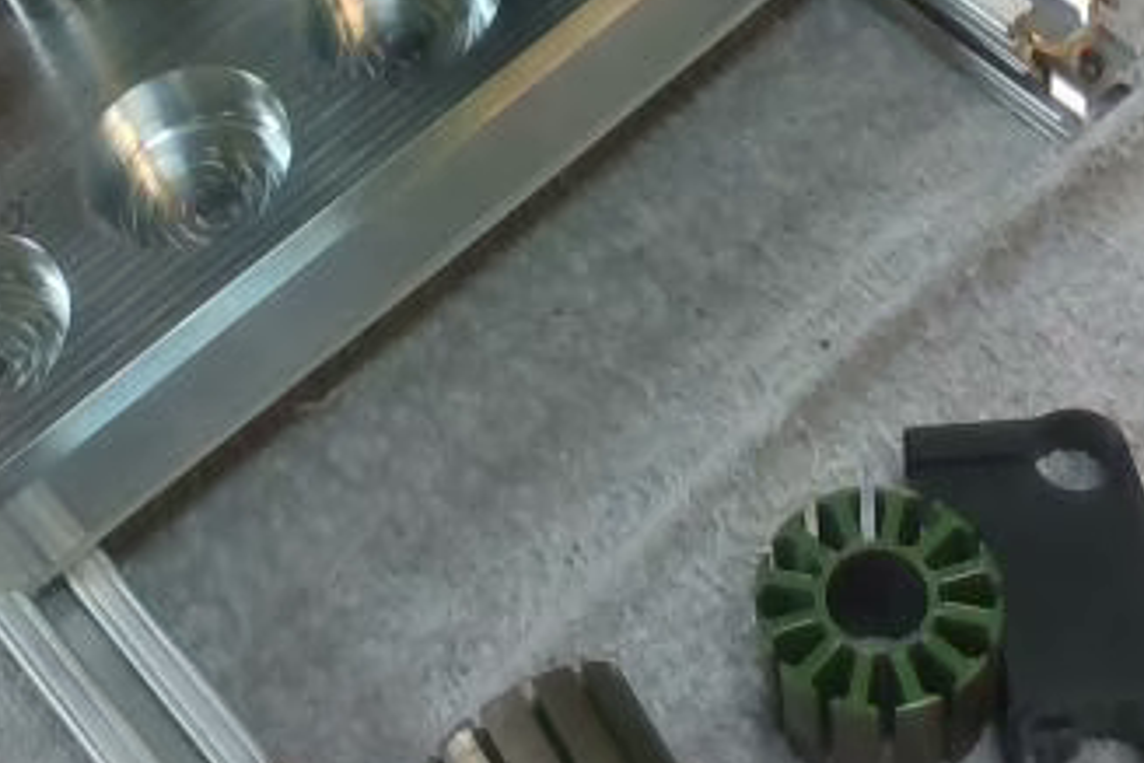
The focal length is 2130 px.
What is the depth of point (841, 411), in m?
0.394
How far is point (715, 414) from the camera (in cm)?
39.9
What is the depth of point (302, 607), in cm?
39.4
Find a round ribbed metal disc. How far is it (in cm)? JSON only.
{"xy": [876, 586], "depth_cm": 34.7}
